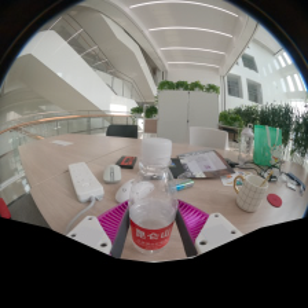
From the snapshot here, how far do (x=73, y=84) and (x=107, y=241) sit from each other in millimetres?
3381

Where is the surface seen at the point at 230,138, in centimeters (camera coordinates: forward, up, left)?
(285.8, 42.3, -210.9)

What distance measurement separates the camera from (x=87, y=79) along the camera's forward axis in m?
2.492

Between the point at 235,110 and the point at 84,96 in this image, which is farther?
the point at 235,110

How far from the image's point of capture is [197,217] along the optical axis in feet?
0.317

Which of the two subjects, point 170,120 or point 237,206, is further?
point 170,120

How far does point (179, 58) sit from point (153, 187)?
7.575m

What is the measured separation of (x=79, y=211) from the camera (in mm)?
206

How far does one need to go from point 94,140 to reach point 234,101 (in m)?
6.620

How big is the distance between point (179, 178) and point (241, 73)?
7.507 meters

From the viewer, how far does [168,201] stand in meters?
0.104

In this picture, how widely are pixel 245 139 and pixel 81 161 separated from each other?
852 mm

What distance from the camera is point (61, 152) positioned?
0.609m

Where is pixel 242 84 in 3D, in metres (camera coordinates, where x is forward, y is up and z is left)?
(4.266, 3.739, -4.781)

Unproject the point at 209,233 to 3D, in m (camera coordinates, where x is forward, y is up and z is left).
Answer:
(0.067, -0.059, -0.041)

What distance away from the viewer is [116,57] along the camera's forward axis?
3.561 m

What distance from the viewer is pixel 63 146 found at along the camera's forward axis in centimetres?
74.9

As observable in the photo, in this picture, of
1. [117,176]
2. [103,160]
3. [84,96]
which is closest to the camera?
[117,176]

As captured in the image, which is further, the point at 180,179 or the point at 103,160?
the point at 103,160

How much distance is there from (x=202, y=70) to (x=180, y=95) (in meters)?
5.048

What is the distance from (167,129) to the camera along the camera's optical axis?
9.623ft

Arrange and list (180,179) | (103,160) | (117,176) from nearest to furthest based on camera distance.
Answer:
(117,176), (180,179), (103,160)

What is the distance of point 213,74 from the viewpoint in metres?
5.289
